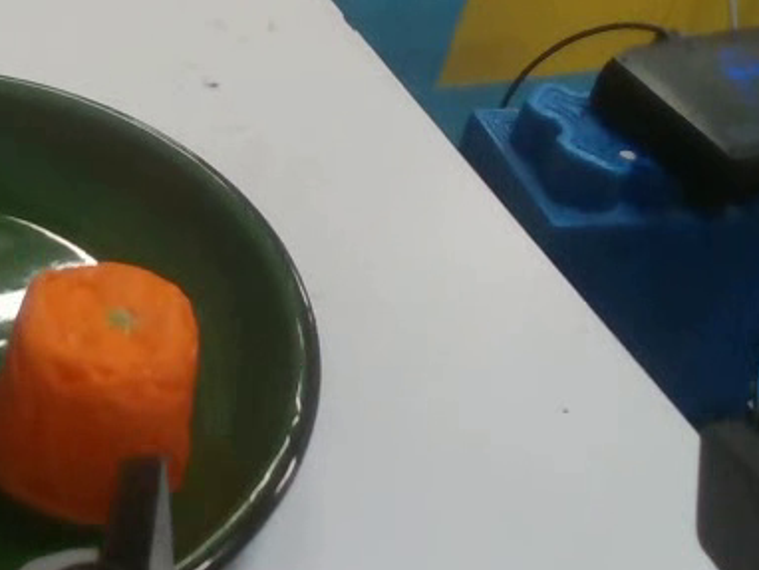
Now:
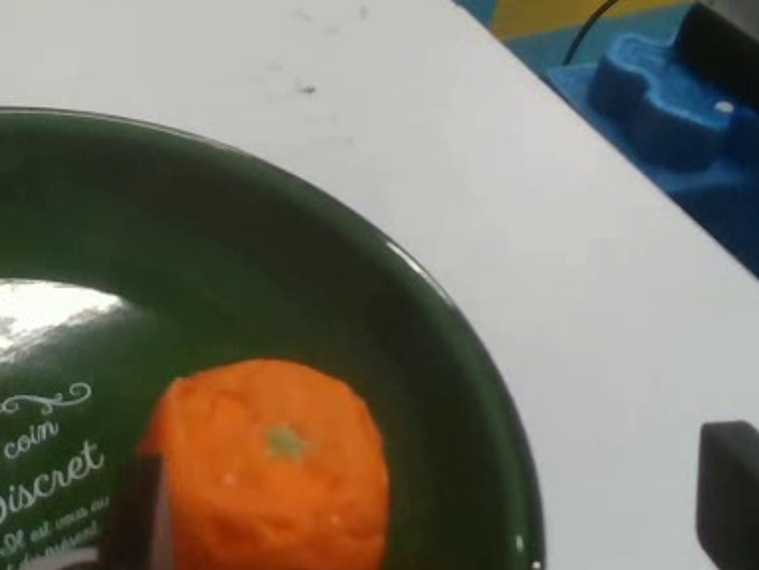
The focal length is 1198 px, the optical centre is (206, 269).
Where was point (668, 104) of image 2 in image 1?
[577, 148]
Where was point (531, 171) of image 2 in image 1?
[387, 167]
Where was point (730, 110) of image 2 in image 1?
[632, 158]
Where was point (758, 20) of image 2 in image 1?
[664, 80]
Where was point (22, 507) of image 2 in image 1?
out of view
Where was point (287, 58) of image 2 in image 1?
[200, 59]
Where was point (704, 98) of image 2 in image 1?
[610, 145]
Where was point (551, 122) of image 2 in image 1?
[413, 130]
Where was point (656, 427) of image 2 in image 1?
[444, 365]
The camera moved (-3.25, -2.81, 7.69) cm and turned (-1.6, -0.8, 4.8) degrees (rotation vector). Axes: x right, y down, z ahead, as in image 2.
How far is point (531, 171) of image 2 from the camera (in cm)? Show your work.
Match in image 1: (387, 167)
Lens distortion: small
Without the rotation = (387, 167) rotated by (1.6, 0.8, -4.8) degrees = (394, 117)
Shift in x = 394 − 531 = -137 px
Pixels from centre = 394 − 206 = 188 px
Depth = (focal length × move right − pixels from centre × move ahead) ÷ shift = (1198 × (-3.25) − 188 × 7.69) ÷ (-137) = (-3893.5 − 1445.72) ÷ (-137) = -5339.22 ÷ (-137) = 39.0 cm
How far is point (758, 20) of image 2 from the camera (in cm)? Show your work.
Match in image 1: (664, 80)
Lens distortion: too large to triangulate
Depth ≈ 84.2 cm
